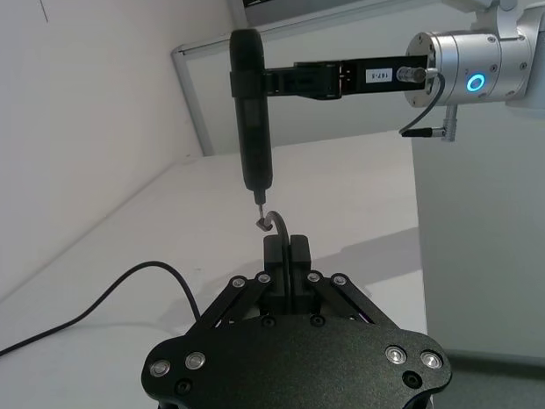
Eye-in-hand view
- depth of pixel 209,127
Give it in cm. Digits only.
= 94.8
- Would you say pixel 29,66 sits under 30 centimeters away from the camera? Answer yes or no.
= No
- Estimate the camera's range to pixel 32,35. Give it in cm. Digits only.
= 50.4
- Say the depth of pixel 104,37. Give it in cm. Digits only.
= 64.8
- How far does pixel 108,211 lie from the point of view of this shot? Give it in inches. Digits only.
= 25.4
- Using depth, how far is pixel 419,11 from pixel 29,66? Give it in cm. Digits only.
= 69.4
